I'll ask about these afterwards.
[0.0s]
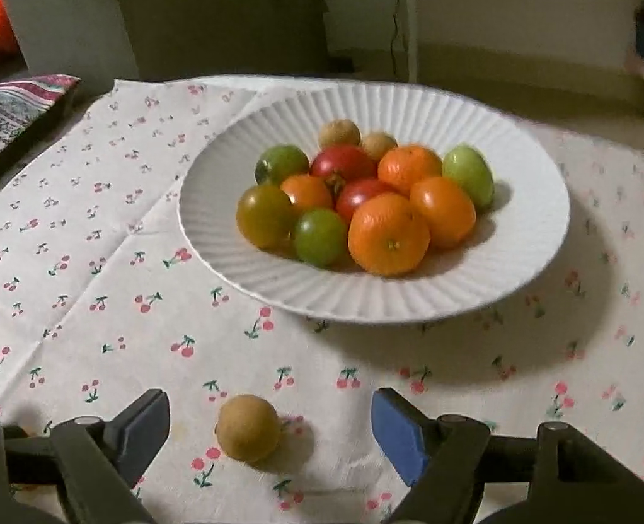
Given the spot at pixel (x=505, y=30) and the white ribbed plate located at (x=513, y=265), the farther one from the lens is the spot at pixel (x=505, y=30).
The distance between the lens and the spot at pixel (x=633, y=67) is 99.6 centimeters.
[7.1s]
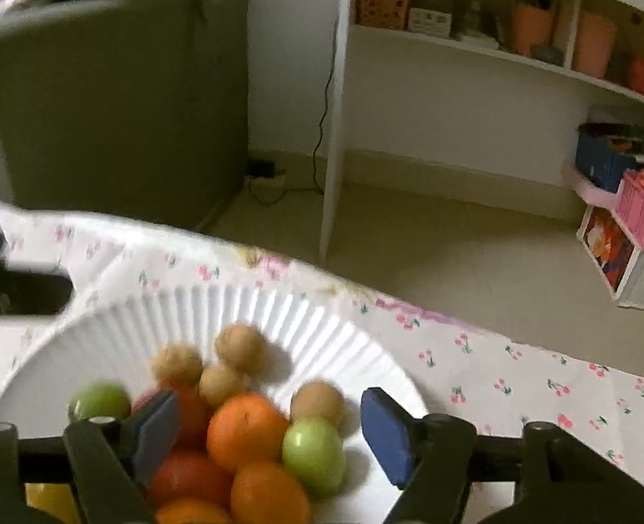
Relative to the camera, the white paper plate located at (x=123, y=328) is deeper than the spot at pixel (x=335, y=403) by 3.5 centimeters.
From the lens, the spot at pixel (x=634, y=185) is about 87.8 centimeters away.
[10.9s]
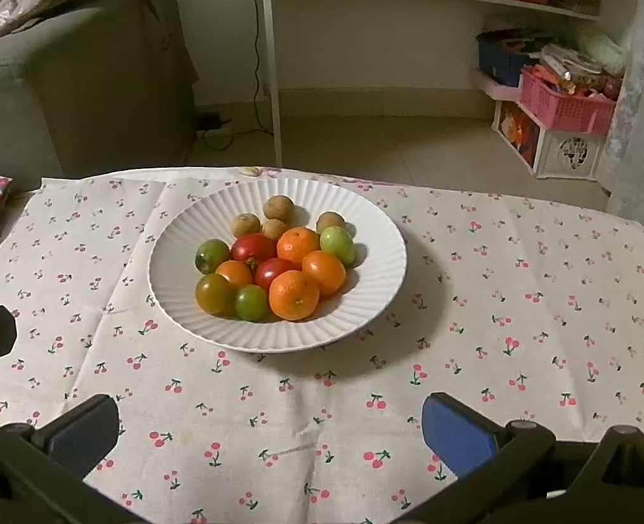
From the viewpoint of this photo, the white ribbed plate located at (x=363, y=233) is 41.5 centimeters away.
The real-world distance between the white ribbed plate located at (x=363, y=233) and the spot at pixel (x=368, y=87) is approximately 110.7 centimeters.
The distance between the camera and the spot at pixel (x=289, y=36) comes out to 126.1 centimeters.
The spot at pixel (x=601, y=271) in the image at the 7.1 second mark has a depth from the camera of 103.4 centimeters.
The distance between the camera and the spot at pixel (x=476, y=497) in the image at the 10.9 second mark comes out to 6.4 centimeters.
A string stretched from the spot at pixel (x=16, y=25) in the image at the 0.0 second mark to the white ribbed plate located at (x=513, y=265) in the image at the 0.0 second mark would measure 59.7 centimeters.
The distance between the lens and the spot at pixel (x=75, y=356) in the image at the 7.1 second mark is 22.3 centimeters.
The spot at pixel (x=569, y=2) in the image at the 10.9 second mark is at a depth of 105.3 centimeters.
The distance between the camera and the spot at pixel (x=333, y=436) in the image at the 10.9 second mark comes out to 30.3 centimeters.
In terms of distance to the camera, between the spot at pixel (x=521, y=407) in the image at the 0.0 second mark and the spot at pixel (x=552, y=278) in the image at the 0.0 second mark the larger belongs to the spot at pixel (x=552, y=278) in the image at the 0.0 second mark.
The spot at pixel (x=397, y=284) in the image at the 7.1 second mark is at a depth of 93.1 centimeters.
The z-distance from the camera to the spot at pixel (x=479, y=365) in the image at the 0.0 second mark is 20.5 centimeters.
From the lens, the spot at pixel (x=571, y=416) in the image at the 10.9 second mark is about 30.5 centimeters away.
